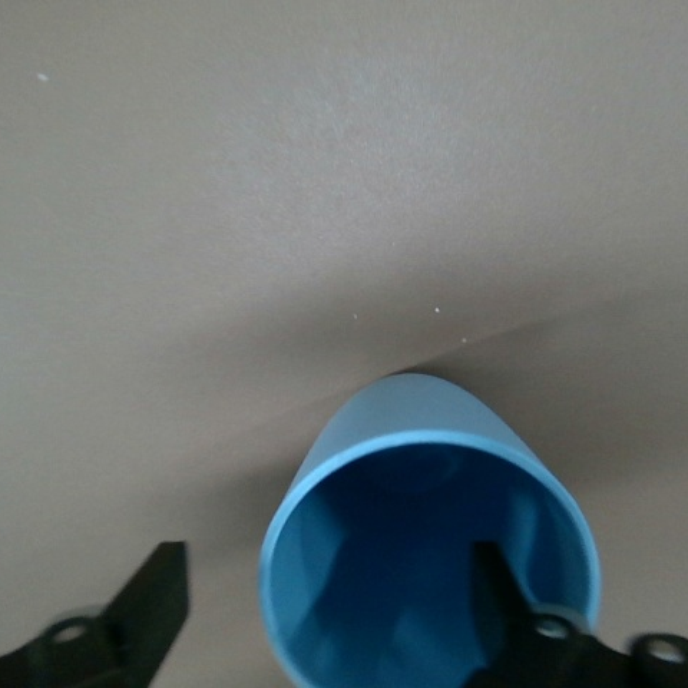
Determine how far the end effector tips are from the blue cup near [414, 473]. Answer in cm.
7.9 cm from the fingertips.

